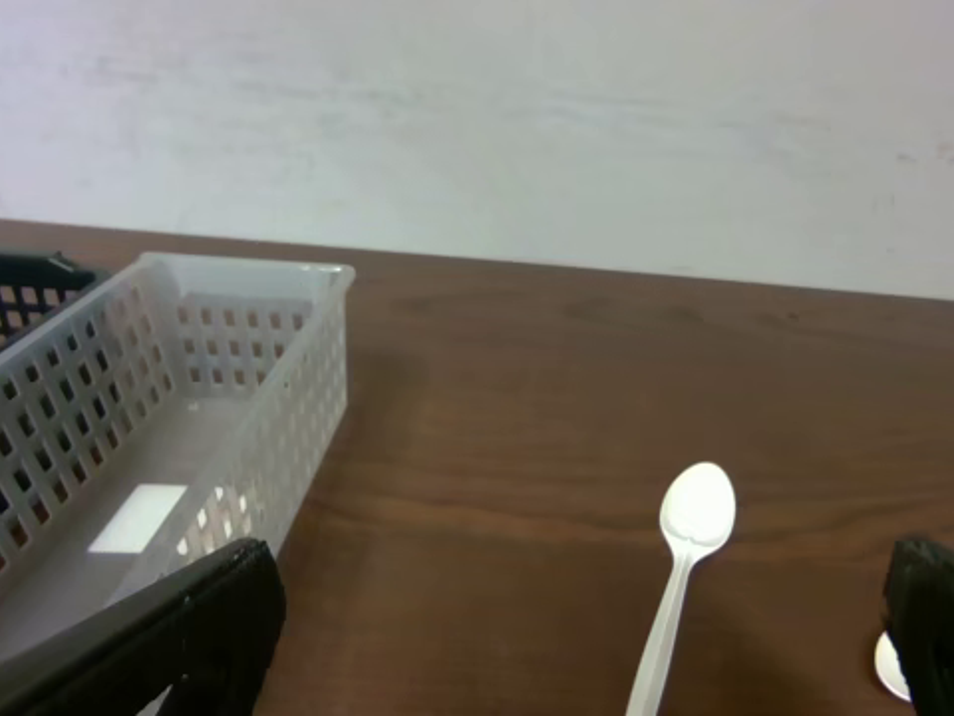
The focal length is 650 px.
<question>Would you say the end effector should go up or down, in its camera view, to point directly at the white plastic utensil handle seen at <658, 653>? Answer in JSON.</question>
<answer>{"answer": "down"}</answer>
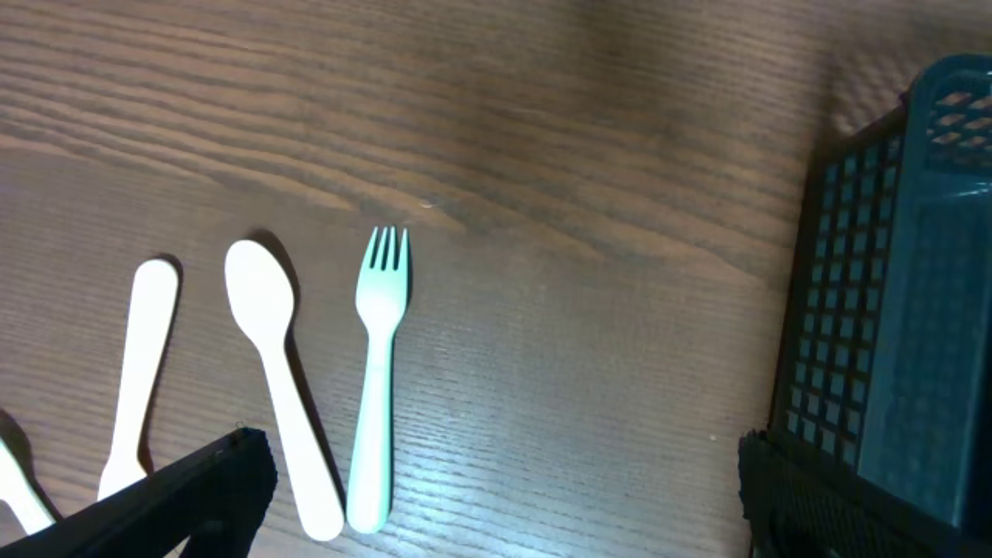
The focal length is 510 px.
<question>Would you say the end effector should go up or down, in its camera view, to point directly at the white handle seen at <369, 479>? Answer in JSON.</question>
<answer>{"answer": "down"}</answer>
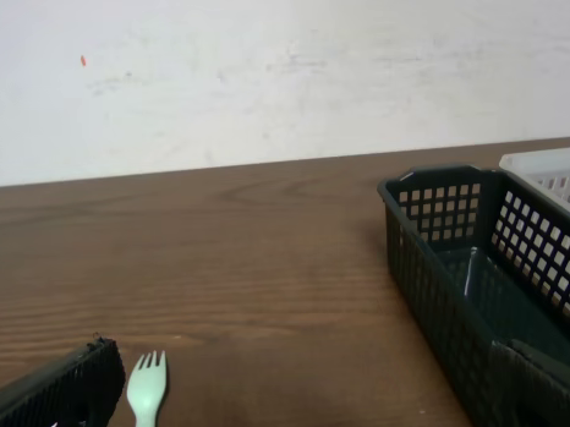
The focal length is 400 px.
<question>Would you say the end effector should go up or down, in its camera view, to point directly at the white fork? Answer in JSON.</question>
<answer>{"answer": "down"}</answer>
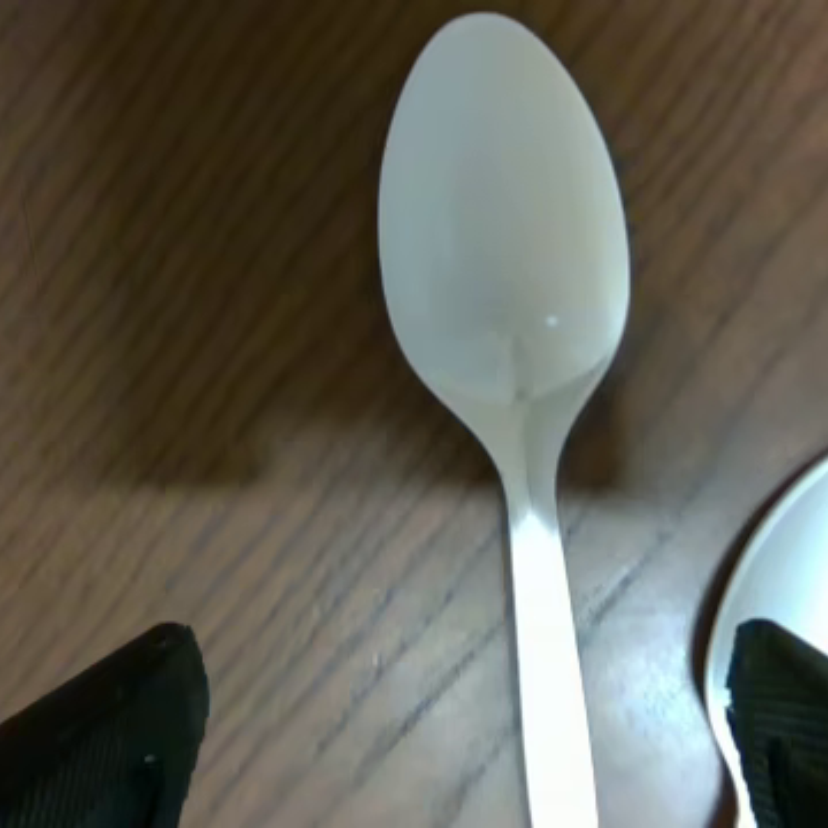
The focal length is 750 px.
<question>Would you say the end effector should go up or down, in its camera view, to point directly at the white plastic utensil handle? Answer in JSON.</question>
<answer>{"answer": "down"}</answer>
